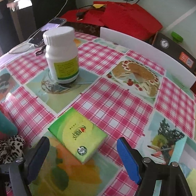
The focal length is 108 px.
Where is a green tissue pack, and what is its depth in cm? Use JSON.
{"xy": [77, 139], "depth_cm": 12.5}
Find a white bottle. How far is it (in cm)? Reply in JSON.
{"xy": [61, 55], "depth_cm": 15.4}
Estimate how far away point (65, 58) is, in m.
0.160
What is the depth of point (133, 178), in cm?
6.3
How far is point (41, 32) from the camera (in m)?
0.319
